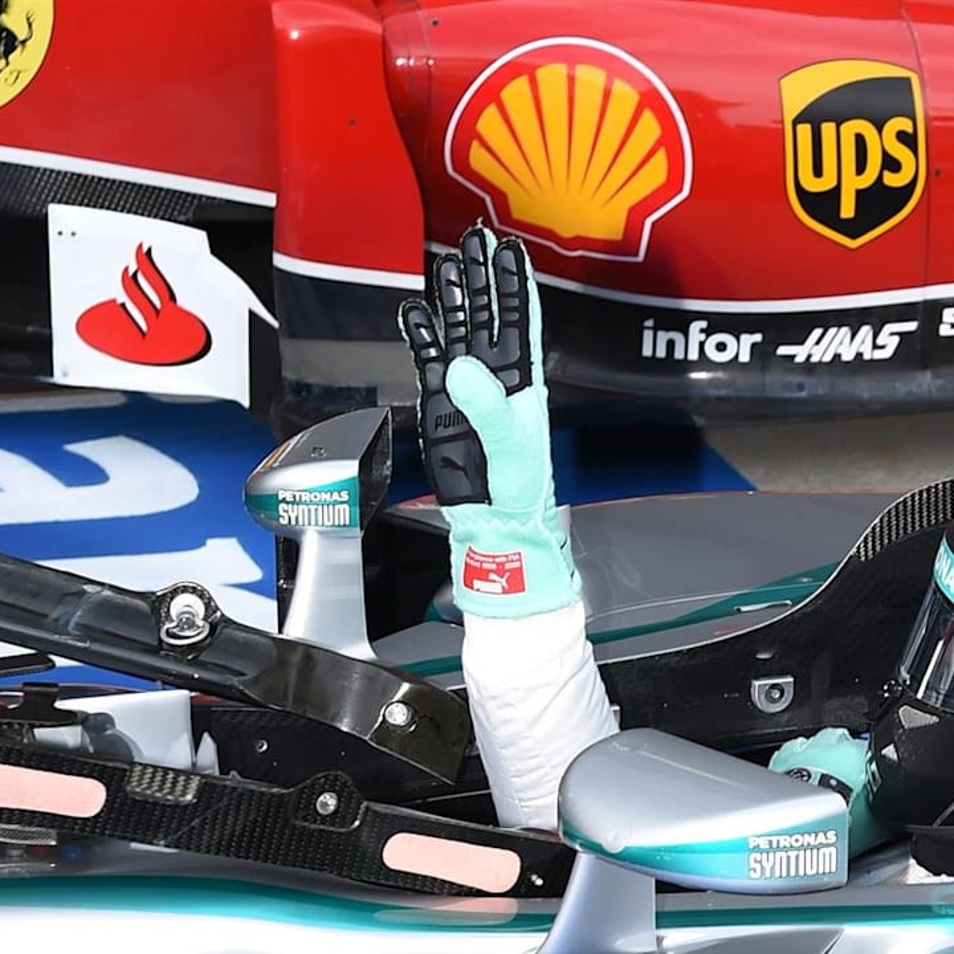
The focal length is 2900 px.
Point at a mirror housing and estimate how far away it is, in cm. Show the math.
Location: (700, 818)
Edges: (563, 783), (846, 851)
Size in pixels = √((846 - 563)² + (851 - 783)²) = 291 px
Actual size ≈ 15.1 cm
Depth = focal length · actual size / size in pixels = 2900 · 15.1 / 291 = 150.5 cm
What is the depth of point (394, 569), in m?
2.411
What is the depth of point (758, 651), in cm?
214.2
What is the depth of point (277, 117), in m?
2.666
